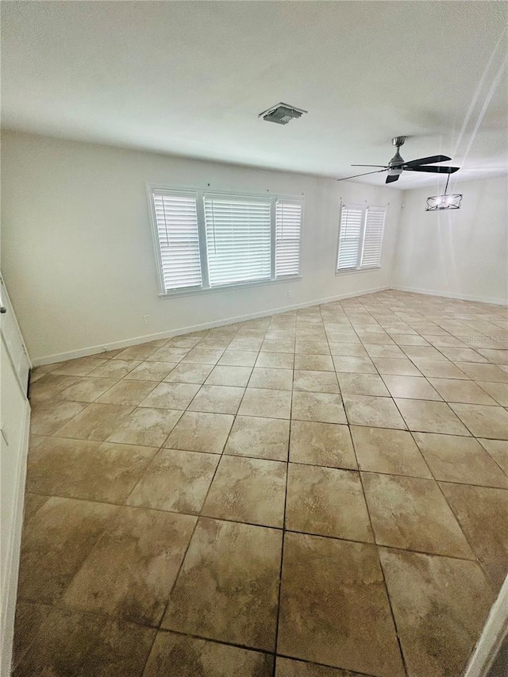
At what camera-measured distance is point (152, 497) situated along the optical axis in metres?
1.49

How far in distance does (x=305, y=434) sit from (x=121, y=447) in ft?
4.44

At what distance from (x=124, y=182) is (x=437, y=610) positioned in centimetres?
433

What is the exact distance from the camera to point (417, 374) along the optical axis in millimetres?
2775

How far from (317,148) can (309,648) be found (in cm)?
420

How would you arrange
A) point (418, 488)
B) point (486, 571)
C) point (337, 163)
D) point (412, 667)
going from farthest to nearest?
1. point (337, 163)
2. point (418, 488)
3. point (486, 571)
4. point (412, 667)

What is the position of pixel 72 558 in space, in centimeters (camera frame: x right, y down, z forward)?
(-85, 103, 121)

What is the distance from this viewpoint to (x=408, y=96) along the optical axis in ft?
6.64

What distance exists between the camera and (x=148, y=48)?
148 cm

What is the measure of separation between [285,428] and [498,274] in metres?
6.17

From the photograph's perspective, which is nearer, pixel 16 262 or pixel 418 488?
pixel 418 488

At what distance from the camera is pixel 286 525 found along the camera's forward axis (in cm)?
132

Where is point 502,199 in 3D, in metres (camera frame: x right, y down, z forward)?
(4.85, -2.71, 5.01)

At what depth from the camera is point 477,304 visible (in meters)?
5.51

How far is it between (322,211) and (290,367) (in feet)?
12.0

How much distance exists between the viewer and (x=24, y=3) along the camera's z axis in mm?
1193

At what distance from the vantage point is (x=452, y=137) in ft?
9.57

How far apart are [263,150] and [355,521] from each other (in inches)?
151

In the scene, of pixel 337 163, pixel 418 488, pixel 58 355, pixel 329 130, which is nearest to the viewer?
pixel 418 488

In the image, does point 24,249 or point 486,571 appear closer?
point 486,571

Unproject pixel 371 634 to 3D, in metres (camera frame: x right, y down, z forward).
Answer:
(0.43, 1.09, 0.94)

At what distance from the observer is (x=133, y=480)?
5.25 ft

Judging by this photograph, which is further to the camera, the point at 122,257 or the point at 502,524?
the point at 122,257
